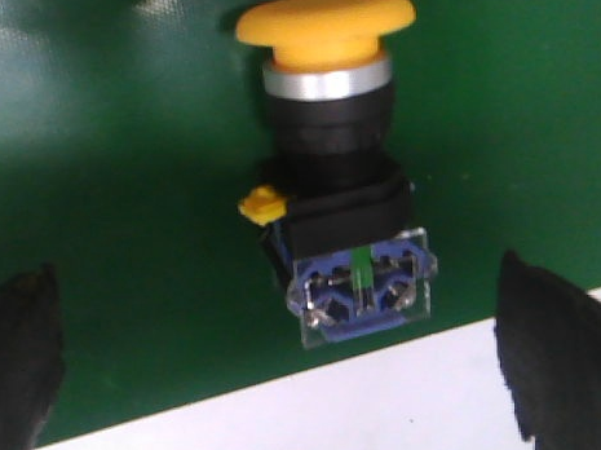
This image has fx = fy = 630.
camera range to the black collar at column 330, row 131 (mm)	137
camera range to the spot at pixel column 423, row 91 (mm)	168
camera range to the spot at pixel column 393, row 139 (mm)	172
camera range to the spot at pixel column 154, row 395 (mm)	184
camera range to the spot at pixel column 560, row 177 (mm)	187
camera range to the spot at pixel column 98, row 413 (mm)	181
